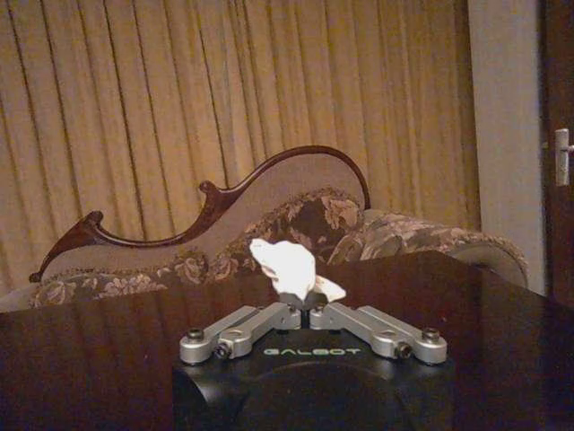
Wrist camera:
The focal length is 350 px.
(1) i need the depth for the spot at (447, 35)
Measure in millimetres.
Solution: Approx. 2311 mm.
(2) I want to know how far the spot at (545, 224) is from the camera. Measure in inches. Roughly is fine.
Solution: Approx. 63 in.
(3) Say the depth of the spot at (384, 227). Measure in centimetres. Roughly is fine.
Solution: Approx. 113 cm.
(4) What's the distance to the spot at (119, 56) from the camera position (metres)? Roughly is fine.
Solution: Approx. 2.10 m.
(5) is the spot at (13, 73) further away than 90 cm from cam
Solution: Yes.
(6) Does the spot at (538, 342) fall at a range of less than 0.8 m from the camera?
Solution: Yes.
